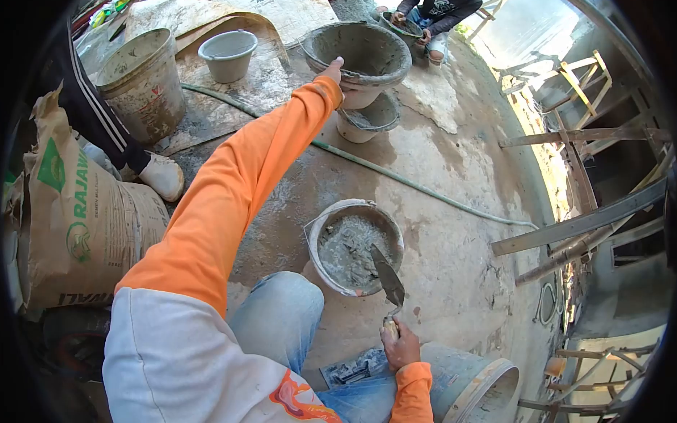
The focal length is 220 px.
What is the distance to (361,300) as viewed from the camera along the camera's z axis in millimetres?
686

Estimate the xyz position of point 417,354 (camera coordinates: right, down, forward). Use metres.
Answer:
(0.162, 0.295, 0.368)

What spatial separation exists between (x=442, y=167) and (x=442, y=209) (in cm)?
22.1

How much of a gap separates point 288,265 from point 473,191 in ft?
3.095

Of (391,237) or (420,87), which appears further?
(420,87)

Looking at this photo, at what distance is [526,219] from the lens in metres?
1.117

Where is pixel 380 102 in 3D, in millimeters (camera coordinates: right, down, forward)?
(168, -442, 812)

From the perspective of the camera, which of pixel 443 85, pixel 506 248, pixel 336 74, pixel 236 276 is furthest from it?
pixel 443 85

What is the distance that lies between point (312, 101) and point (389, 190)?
1.861 ft

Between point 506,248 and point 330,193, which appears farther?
point 506,248

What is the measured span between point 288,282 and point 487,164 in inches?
50.97

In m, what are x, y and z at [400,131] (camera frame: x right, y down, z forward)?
(0.282, -0.371, 0.947)

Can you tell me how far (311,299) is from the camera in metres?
0.332

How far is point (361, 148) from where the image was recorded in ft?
2.781

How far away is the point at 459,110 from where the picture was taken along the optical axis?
1181 mm

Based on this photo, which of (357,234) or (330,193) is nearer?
(357,234)

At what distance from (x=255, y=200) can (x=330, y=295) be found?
1.624ft

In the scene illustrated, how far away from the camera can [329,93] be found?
0.349 m

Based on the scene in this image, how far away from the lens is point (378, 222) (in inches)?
25.03

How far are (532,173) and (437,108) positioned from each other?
1.317 metres

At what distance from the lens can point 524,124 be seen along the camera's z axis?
169.2 cm

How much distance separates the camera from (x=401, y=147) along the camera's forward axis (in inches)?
36.46

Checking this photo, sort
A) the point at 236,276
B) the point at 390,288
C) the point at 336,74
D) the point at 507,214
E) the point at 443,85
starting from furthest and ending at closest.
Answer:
the point at 443,85
the point at 507,214
the point at 236,276
the point at 390,288
the point at 336,74
